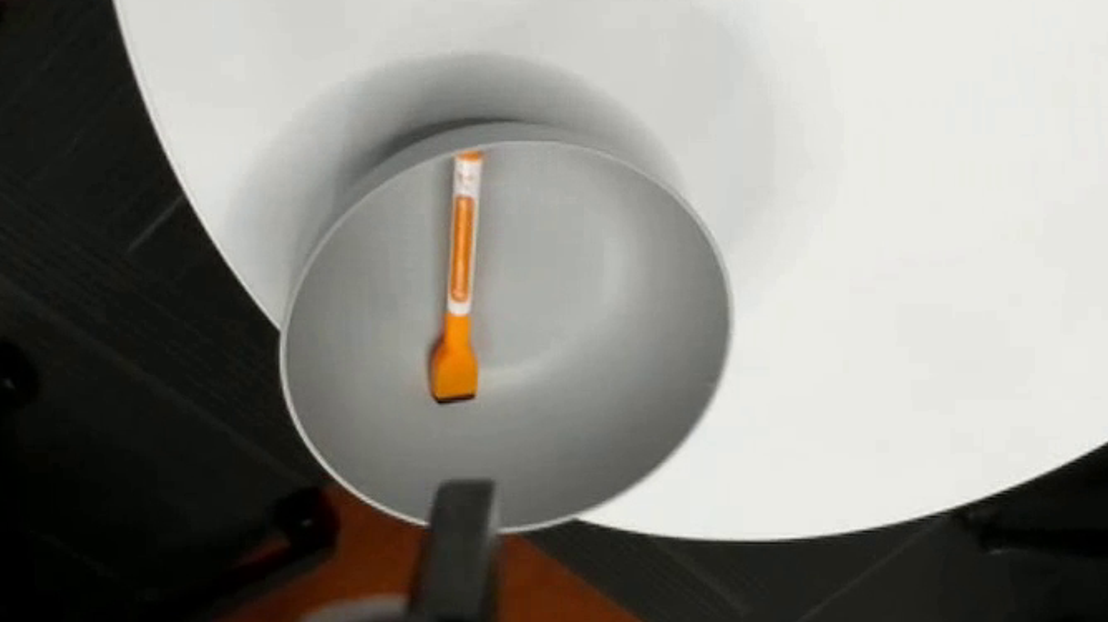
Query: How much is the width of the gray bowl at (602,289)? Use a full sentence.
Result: The breadth of the gray bowl at (602,289) is about 0.165 m.
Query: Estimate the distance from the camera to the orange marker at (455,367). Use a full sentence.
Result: Measured from the camera, the orange marker at (455,367) is 0.505 m away.
